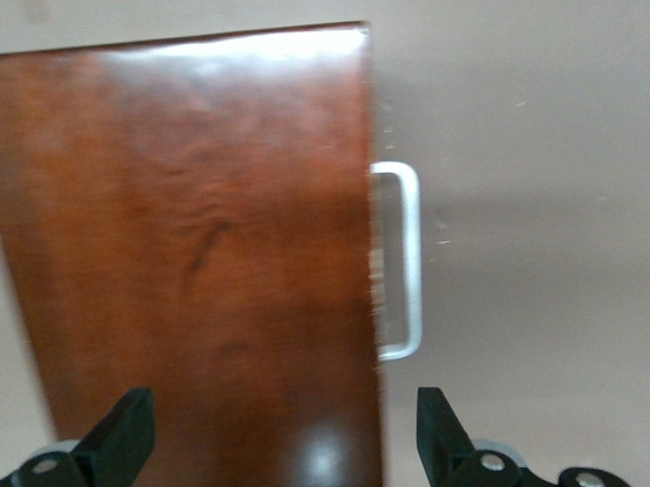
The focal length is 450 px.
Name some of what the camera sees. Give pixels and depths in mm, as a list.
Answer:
- handle (412,260): 521 mm

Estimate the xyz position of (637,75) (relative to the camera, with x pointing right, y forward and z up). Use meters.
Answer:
(0.317, 0.458, 0.170)

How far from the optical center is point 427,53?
0.454 m

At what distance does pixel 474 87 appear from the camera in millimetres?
463

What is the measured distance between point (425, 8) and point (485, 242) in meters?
0.257

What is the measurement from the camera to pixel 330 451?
34.7 cm

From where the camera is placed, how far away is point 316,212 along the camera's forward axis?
11.46 inches

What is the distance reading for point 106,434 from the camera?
121 millimetres

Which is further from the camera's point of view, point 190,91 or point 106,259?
point 106,259

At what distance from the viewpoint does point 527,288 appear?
0.531m

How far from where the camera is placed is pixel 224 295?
12.11 inches

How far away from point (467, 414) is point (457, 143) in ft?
1.128

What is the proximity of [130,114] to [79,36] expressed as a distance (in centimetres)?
25.9

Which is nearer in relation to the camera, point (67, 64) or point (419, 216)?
point (67, 64)

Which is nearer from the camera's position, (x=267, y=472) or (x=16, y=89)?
(x=16, y=89)

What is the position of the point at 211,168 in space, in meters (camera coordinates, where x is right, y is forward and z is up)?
(-0.072, 0.282, 0.047)

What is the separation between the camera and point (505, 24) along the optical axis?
1.461 feet

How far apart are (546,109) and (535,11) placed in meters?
0.097
